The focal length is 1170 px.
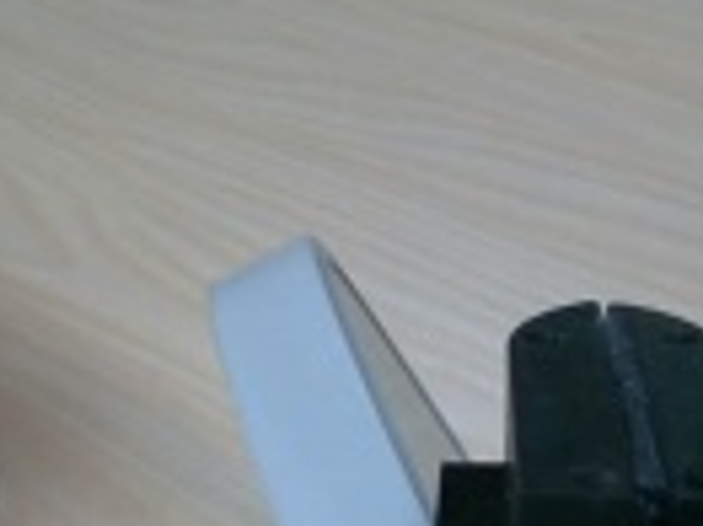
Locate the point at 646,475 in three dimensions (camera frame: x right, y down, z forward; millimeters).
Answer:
(21, 15, 82)

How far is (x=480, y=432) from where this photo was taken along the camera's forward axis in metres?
0.325

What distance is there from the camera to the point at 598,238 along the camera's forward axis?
1.210ft

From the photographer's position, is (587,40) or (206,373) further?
(587,40)

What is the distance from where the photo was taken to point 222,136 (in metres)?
0.451

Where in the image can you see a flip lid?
(319, 421)

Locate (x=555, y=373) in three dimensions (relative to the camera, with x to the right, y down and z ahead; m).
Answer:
(0.017, 0.009, 0.096)

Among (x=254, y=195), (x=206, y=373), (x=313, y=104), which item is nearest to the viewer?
(x=206, y=373)

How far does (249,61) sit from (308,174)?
0.080 meters

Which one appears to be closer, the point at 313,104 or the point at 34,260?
the point at 34,260

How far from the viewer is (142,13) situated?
52.7 cm

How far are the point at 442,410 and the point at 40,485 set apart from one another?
12.0 cm

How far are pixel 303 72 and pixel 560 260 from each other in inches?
6.03

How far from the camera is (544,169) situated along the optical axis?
0.398m

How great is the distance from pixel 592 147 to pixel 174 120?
16.5 cm

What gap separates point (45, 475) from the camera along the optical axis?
352 millimetres

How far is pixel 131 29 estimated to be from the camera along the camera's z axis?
520 millimetres

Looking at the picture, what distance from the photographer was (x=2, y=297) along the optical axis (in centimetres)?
41.4
